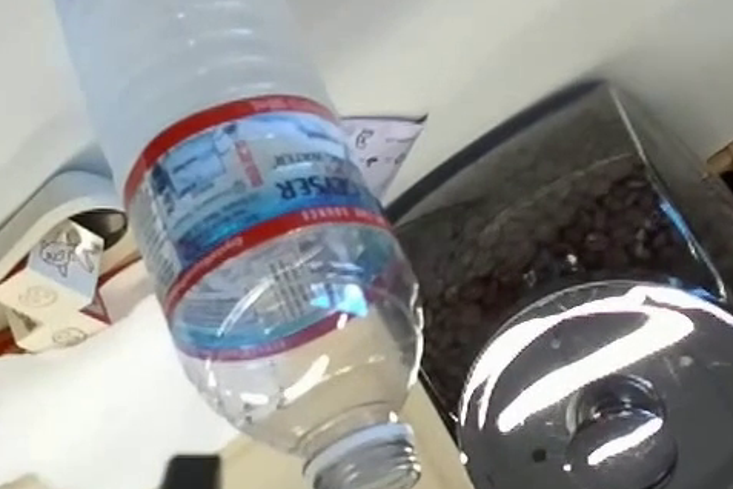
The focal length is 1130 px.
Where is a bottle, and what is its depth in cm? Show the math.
Position in the image: (277, 268)
Endpoints: (132, 228), (342, 134)
Size in pixels = sqrt((342 - 132)**2 + (228 - 134)**2) = 230 px
Real size ~ 5.8 cm
Depth = focal length * real size / size in pixels = 1130 * 5.8 / 230 = 28.5 cm
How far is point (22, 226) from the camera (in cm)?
41.6
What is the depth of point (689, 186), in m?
0.460
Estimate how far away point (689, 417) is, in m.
0.439
